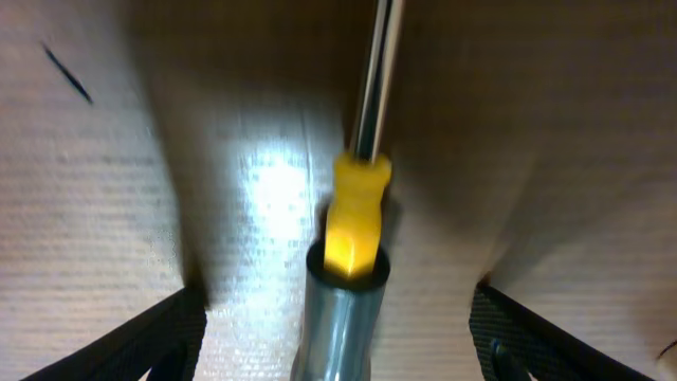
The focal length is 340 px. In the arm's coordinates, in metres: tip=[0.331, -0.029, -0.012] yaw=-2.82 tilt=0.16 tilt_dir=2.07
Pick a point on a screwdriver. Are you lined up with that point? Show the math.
Screwdriver: pixel (346, 259)
Where the gripper would land: (334, 315)
Error right in the image ≈ 0.002 m
Error up in the image ≈ 0.032 m
Image right, in the arm's axes = (cos(yaw), sin(yaw)) = (cos(-2.82), sin(-2.82)) = (-0.949, -0.316)
Image up, in the arm's axes = (-sin(yaw), cos(yaw)) = (0.316, -0.949)
Move = error right · image right + error up · image up = 0.002 · (-0.949, -0.316) + 0.032 · (0.316, -0.949) = (0.008, -0.031) m
Target = tip + move = (0.331, -0.029) + (0.008, -0.031) = (0.339, -0.060) m
Distance to move = √(0.008² + (-0.031)²) = 0.032 m
Lined up (within 0.02 m)? 0.032 ≥ 0.02, so no
